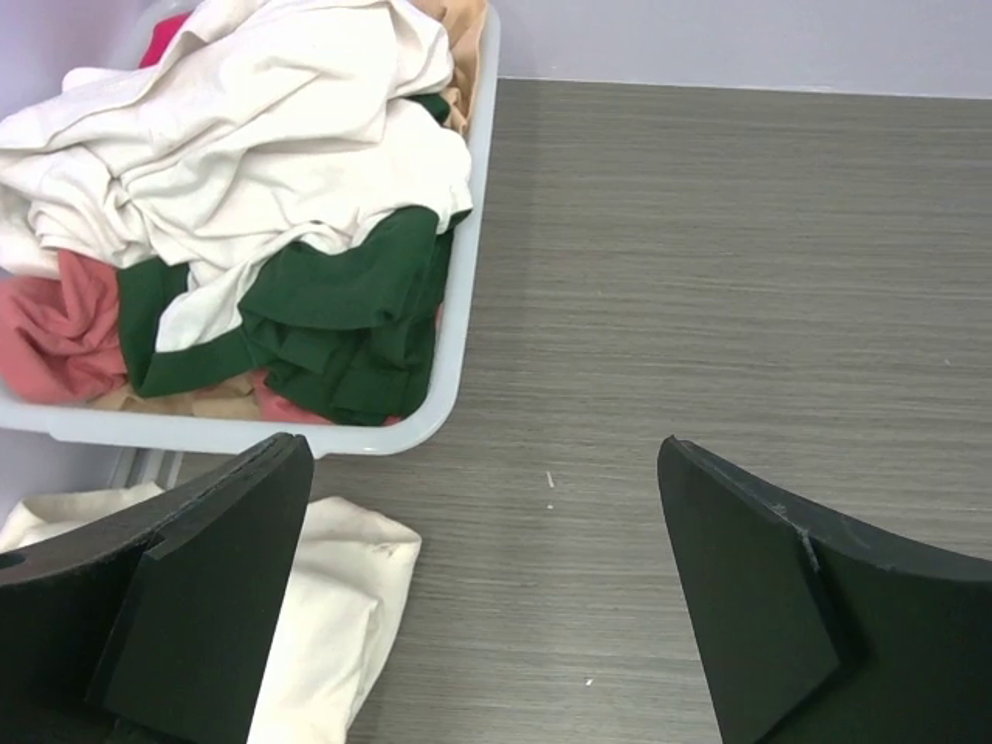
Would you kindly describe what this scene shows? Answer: A pale plastic container filled with fabric items in several colours sits at the upper left on a surface with a wood-grain look. Another piece of cloth lies outside it at the lower left, partly hidden by one of the two gripper jaws. The right side of the surface is mostly clear.
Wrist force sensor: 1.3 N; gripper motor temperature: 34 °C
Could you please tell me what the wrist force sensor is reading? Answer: 1.3 N
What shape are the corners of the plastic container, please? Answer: The visible corners of the container are rounded.
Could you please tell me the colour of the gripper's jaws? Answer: Black
Is the dark green t-shirt located at x=349, y=304 beyond where the jaws end up after a 60 millimeters advance along their pointing direction? Reply YES or NO. Answer: YES
In gripper-forward terms, how far away is the cream t-shirt located at x=334, y=622 from the tips in mm? A rough figure will do. Answer: The cream t-shirt located at x=334, y=622 is 19 millimeters ahead.
Right or left: which way to slide the gripper toward the cream t-shirt located at x=334, y=622? Answer: From what I can see, left.
